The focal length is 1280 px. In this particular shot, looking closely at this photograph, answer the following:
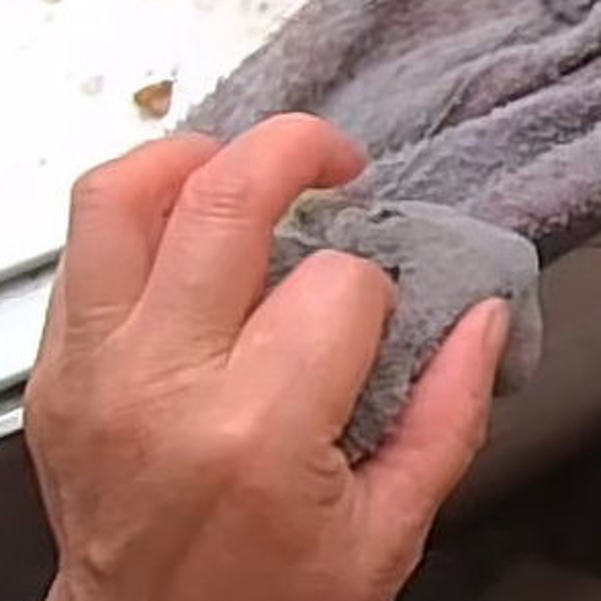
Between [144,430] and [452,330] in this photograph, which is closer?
[144,430]

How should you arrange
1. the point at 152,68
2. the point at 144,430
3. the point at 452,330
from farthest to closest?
1. the point at 152,68
2. the point at 452,330
3. the point at 144,430

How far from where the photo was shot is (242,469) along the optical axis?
237 millimetres

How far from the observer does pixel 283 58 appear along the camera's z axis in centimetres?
37.4

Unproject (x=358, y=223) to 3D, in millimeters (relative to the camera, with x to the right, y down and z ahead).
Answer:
(15, -19, 319)

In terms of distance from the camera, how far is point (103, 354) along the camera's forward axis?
0.257 metres

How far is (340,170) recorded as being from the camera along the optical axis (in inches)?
10.95

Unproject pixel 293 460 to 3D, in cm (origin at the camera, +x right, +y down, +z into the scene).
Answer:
(-0.1, 3.0, 24.0)

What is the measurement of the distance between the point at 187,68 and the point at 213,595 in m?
0.201

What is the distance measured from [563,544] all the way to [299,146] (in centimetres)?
86.9

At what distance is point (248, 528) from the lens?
0.242m

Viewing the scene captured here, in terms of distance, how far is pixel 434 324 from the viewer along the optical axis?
0.274 meters

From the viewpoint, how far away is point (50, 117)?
15.58 inches

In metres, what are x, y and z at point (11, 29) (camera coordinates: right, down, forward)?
(-0.090, -0.084, 0.404)

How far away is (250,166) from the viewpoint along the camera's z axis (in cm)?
25.9

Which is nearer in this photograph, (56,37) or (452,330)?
(452,330)

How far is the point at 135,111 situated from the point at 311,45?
5.9 cm

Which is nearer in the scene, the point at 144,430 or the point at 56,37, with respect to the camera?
the point at 144,430

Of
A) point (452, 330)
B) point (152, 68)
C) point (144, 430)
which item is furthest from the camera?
point (152, 68)

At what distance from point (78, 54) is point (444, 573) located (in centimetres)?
59.4

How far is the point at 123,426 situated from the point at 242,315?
0.031 metres

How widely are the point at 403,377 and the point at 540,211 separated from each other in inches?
4.02

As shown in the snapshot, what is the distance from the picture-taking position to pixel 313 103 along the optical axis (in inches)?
14.95
